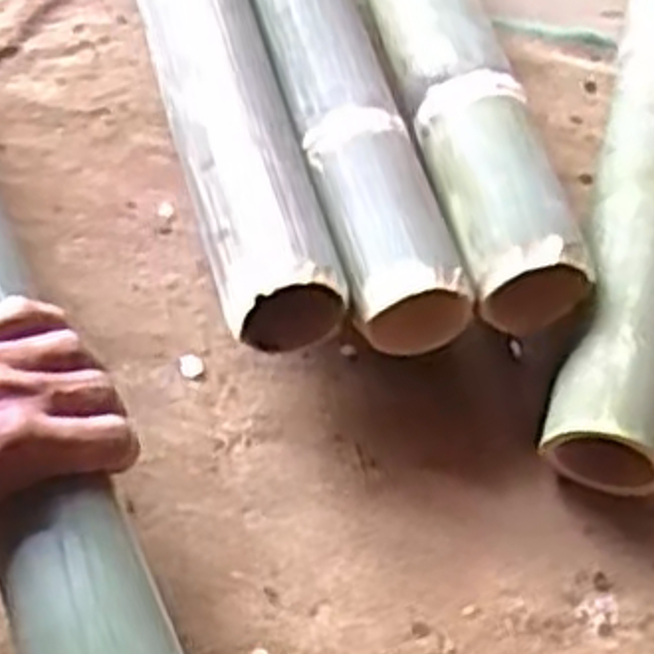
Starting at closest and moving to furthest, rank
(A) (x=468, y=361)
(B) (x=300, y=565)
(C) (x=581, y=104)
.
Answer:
(B) (x=300, y=565)
(A) (x=468, y=361)
(C) (x=581, y=104)

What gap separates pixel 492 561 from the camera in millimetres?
642

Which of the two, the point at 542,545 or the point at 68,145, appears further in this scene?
the point at 68,145

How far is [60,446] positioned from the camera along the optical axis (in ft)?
1.760

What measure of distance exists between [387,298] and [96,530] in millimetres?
194

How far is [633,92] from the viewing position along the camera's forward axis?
754 mm

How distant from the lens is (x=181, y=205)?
0.739 meters

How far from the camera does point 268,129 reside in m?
0.649

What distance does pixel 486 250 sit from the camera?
2.149 ft

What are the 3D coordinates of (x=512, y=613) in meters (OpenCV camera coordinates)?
(0.094, 0.144, 0.629)

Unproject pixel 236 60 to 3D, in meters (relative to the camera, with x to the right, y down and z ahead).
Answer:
(-0.051, -0.151, 0.685)

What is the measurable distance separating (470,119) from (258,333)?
18.3 centimetres

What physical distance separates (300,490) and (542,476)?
132 millimetres

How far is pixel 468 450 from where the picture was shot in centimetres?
67.3

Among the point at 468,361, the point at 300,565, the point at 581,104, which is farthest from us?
the point at 581,104

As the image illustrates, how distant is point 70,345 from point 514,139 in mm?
279

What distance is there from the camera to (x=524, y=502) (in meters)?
0.662

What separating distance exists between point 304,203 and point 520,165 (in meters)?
0.123

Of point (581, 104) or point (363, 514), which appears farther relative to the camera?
point (581, 104)

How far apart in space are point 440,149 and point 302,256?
12.7 centimetres

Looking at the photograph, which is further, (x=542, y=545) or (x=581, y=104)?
(x=581, y=104)

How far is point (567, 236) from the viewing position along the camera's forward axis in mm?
646

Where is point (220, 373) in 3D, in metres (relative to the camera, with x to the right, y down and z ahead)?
(-0.059, 0.026, 0.684)
